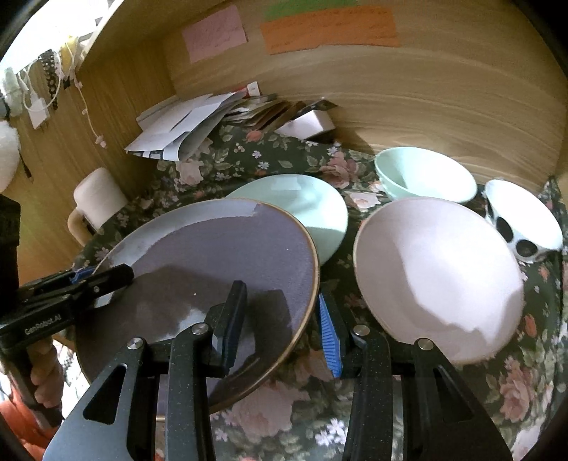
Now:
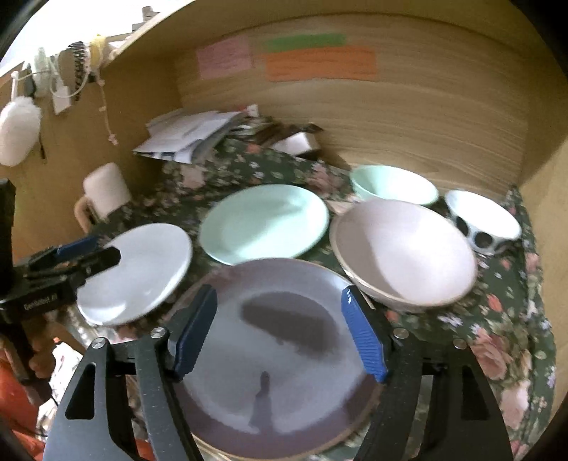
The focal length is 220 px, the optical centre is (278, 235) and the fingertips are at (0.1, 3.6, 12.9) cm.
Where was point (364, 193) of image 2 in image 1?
[390, 185]
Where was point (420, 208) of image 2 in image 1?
[459, 208]
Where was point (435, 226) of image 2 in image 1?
[476, 233]
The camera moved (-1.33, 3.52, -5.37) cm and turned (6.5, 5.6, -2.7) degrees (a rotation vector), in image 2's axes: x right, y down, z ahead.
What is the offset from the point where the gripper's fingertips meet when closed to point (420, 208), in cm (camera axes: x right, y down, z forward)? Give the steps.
In image 1: (459, 208)
Lens distortion: large, but it has little effect on this depth
With the camera's turn undone = (459, 208) rotated by (-6.5, -5.6, 2.7) degrees = (425, 242)
Disparity in y = 242 - 208 = 34 px
Pixels from centre = 242 - 235 = 7 px
Depth = (focal length * move down - pixels from centre * move ahead) / disparity = (220 * 3.52 - 7 * (-5.37)) / 34 = (774.4 - (-37.59)) / 34 = 811.99 / 34 = 23.9 cm
Right of the camera: about 18.3 cm
Down from the camera: about -3.4 cm
Offset = (right, down, depth) - fingertips = (18.3, -3.4, 23.9) - (0.1, 3.6, 12.9) = (18.2, -7.0, 11.0) cm
Would closing now pinch that exact spot? no
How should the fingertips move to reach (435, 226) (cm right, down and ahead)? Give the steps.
In image 1: (476, 233)
Lens distortion: too large to triangulate
Depth by eye: about 21.6 cm
Right of the camera: about 18.9 cm
Down from the camera: about -1.0 cm
Offset = (right, down, depth) - fingertips = (18.9, -1.0, 21.6) - (0.1, 3.6, 12.9) = (18.8, -4.6, 8.7) cm
Would closing now pinch that exact spot? no
